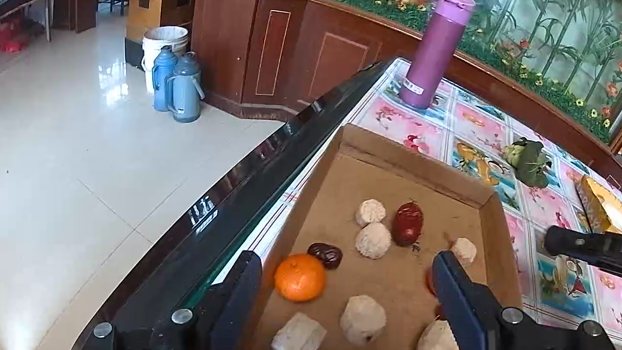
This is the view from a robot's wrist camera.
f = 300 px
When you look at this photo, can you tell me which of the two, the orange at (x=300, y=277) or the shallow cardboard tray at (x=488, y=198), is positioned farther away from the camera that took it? The shallow cardboard tray.
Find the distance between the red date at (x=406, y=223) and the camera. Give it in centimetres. About 26.4 centimetres.
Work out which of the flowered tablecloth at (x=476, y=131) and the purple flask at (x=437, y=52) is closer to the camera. The purple flask.
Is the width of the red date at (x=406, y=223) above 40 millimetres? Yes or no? No.
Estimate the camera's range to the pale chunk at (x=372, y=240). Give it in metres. About 0.241 metres.
